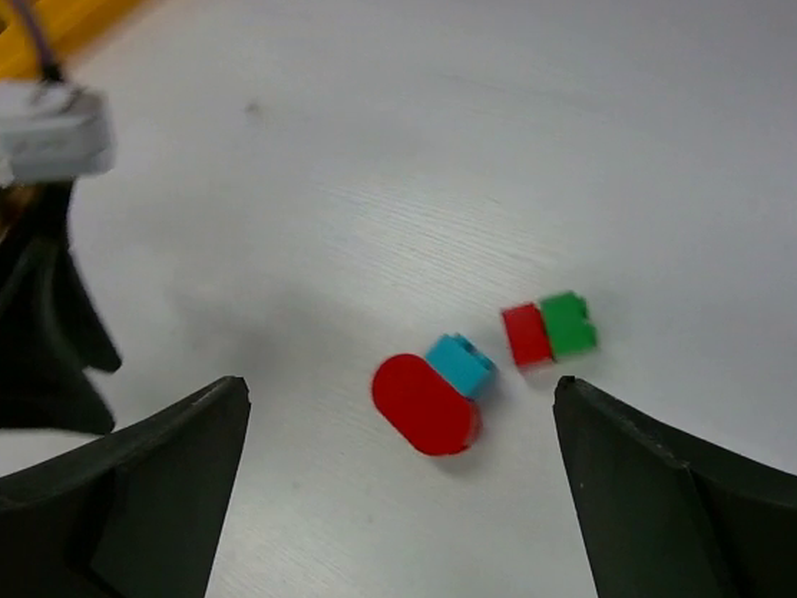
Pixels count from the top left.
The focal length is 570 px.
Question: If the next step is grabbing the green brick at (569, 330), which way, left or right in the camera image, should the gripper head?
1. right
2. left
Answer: 1. right

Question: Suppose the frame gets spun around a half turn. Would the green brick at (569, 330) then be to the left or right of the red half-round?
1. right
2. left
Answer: 2. left

